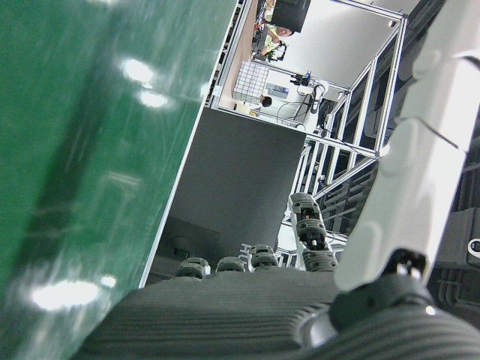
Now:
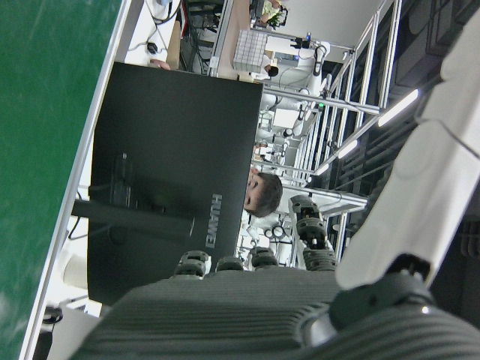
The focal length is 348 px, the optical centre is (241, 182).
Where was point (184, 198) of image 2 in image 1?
hidden
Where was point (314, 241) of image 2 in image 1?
on the gripper
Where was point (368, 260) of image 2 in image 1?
on the gripper
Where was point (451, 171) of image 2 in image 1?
moved
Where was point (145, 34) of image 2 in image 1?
hidden
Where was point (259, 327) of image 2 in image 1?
on the gripper
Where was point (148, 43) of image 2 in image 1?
hidden
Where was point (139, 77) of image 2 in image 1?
hidden
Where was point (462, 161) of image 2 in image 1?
moved
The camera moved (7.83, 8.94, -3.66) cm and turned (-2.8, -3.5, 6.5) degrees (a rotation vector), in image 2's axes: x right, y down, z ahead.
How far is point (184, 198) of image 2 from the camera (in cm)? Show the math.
In image 1: hidden, so can't triangulate
Depth by eye ≈ 67.5 cm
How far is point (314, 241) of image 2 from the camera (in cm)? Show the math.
In image 1: it moves with the camera, so can't triangulate
Depth by eye ≈ 19.7 cm
